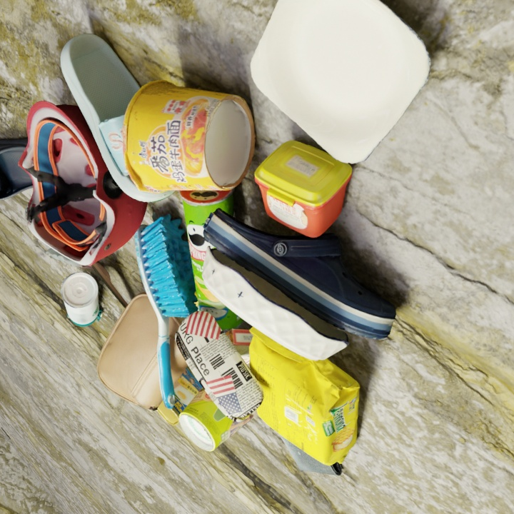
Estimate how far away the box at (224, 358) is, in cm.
93.5
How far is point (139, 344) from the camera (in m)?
1.090
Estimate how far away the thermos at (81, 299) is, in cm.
127.5
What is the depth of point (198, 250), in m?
0.884
